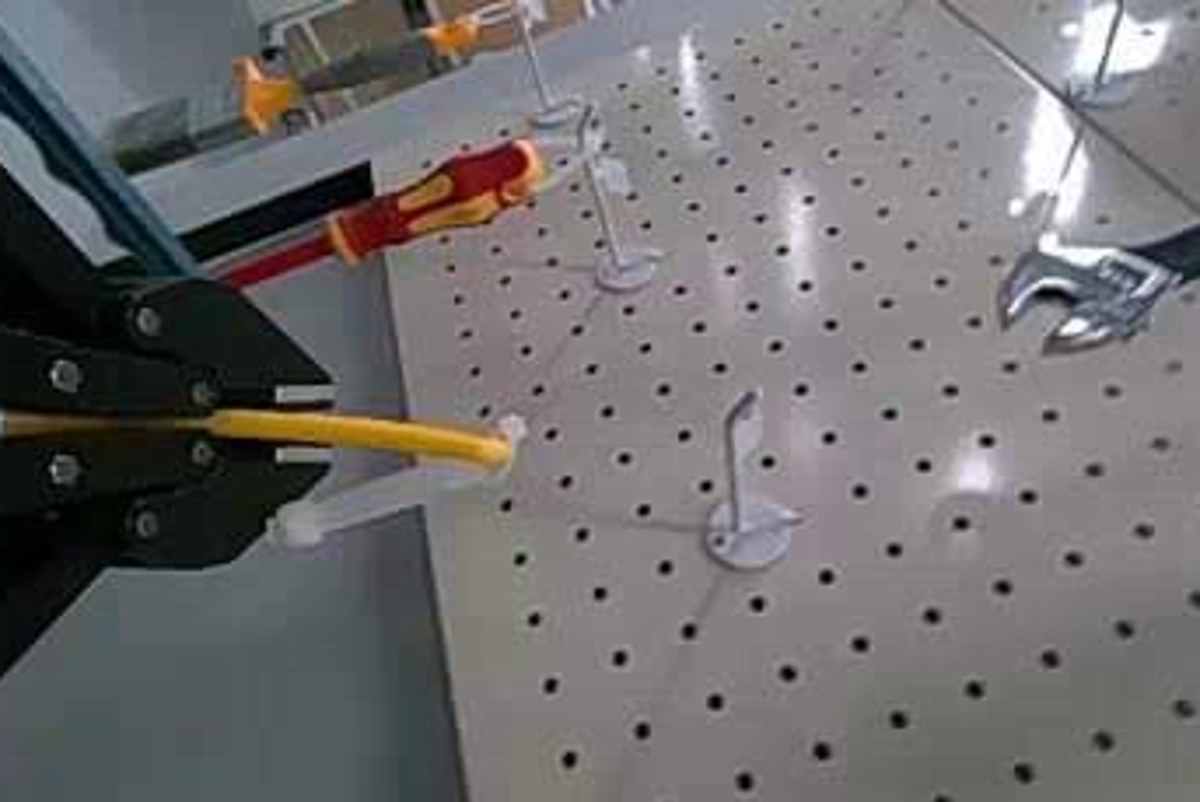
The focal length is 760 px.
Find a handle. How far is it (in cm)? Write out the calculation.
Location: (484, 183)
Edges: (329, 232), (540, 169)
Size in pixels = sqrt((540 - 329)**2 + (232 - 169)**2) = 220 px
Actual size ~ 9.7 cm
Depth = focal length * actual size / size in pixels = 760 * 9.7 / 220 = 33.5 cm
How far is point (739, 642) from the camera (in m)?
0.288
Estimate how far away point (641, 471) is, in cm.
34.0
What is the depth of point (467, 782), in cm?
28.1
